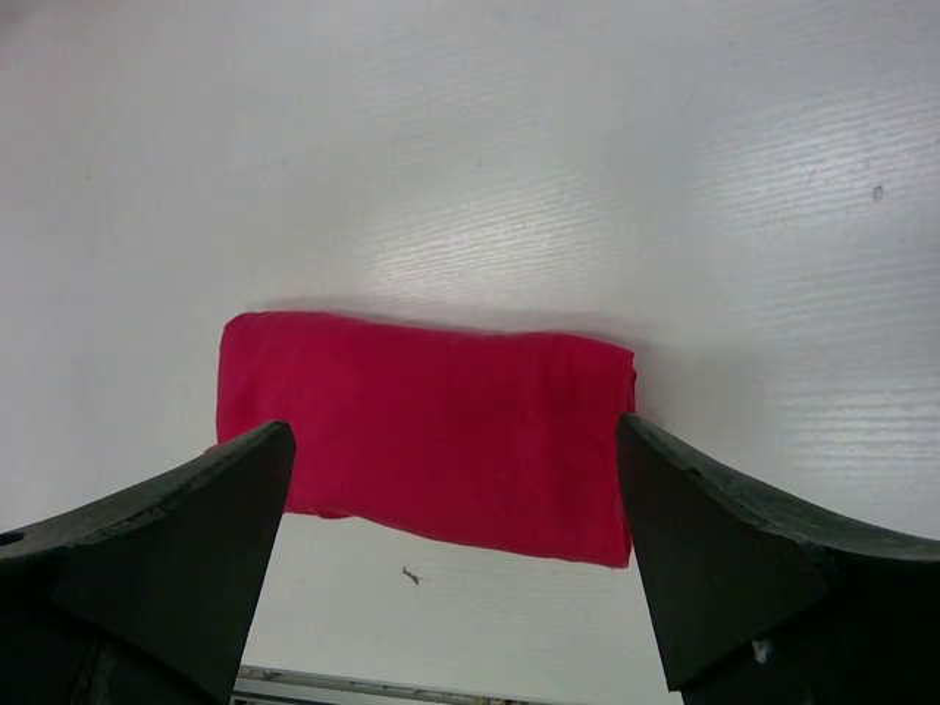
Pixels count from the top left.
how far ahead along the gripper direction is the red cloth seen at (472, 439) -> roughly 58 mm
